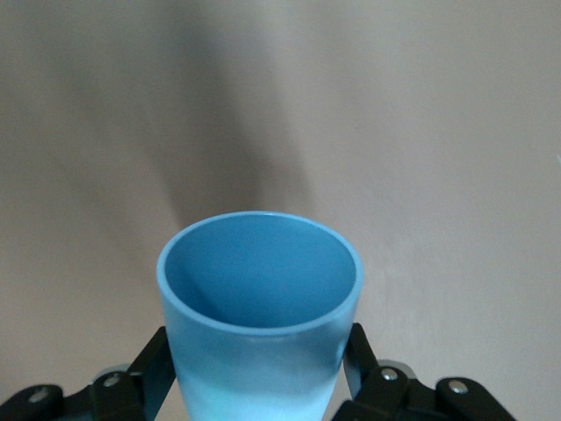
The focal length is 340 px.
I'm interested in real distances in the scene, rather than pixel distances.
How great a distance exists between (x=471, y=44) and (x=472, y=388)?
0.225 meters

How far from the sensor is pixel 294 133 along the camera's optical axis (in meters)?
0.249

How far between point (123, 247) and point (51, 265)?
6.5cm

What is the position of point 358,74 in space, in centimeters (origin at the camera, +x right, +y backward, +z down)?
(5.5, -23.7, -9.6)

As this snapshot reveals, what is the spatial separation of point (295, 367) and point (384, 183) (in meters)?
0.170

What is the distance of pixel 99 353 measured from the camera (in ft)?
0.949

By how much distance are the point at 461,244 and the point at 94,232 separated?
0.289 meters

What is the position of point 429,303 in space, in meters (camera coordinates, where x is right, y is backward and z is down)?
(0.119, -0.269, 0.075)

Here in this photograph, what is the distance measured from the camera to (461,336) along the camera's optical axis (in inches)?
10.71

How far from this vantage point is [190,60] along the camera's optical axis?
240mm

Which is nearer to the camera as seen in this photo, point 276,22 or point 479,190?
point 276,22

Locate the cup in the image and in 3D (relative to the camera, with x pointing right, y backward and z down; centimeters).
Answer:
(260, 289), at (-1.1, -18.8, 4.4)

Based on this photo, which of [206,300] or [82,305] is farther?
[82,305]

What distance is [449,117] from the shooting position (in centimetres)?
24.0

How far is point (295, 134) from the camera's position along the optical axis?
24.9 cm

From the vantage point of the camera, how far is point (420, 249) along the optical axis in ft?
0.863

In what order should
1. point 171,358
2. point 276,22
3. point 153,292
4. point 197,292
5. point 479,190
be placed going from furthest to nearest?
1. point 153,292
2. point 479,190
3. point 276,22
4. point 197,292
5. point 171,358

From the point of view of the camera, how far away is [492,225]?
10.10 inches
